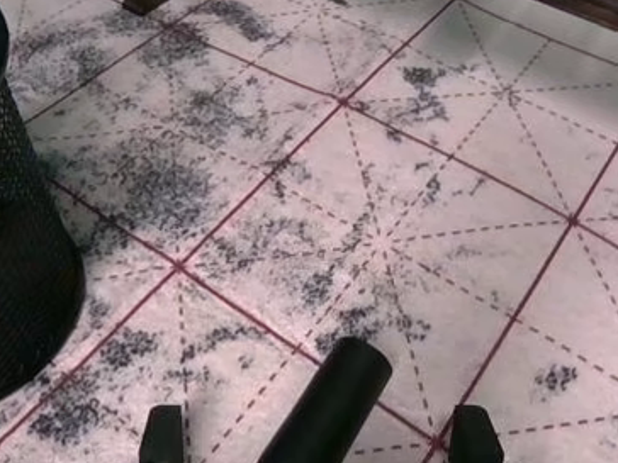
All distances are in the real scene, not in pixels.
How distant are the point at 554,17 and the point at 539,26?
0.011 m

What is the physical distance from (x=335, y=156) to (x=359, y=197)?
0.022 metres

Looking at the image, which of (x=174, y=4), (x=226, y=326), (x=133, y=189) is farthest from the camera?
(x=174, y=4)

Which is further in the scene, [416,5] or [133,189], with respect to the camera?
[416,5]

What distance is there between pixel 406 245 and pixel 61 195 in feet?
0.418

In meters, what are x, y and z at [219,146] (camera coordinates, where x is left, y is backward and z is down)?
(0.035, -0.261, -0.033)

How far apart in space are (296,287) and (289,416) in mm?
51

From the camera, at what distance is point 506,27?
312mm

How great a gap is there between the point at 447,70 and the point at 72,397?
20.1 cm

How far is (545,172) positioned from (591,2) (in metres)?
0.063

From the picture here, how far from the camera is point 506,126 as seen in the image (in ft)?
0.889

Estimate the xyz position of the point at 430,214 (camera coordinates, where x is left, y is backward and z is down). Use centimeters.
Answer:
(-4.4, -24.2, -0.6)

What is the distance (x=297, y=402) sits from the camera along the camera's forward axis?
187 mm

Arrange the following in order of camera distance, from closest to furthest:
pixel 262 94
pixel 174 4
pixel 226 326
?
1. pixel 226 326
2. pixel 262 94
3. pixel 174 4

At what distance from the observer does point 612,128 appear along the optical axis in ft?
0.894

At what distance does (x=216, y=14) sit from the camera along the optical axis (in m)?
0.315

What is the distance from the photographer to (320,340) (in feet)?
0.693

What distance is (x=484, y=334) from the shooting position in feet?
0.699

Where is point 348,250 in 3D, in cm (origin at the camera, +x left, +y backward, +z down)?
(-1.4, -23.2, 0.6)

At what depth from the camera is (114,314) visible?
21.5cm

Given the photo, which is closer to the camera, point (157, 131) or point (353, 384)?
point (353, 384)

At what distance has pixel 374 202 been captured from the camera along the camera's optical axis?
245 millimetres

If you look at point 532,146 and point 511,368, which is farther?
point 532,146
